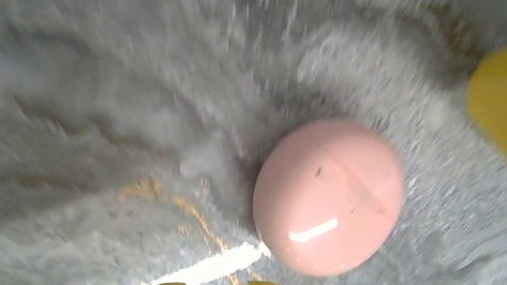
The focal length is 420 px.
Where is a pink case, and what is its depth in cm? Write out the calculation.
Pixel: (329, 195)
Edges: (280, 259), (374, 134)
Span in pixels = √((374 − 280)² + (259 − 134)²) = 156 px
True span ≈ 4.6 cm
Depth = focal length × true span ÷ span in pixels = 420 × 4.6 ÷ 156 = 12.4 cm
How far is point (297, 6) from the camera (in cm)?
12.5
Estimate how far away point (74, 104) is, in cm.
10.7
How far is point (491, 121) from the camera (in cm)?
13.7
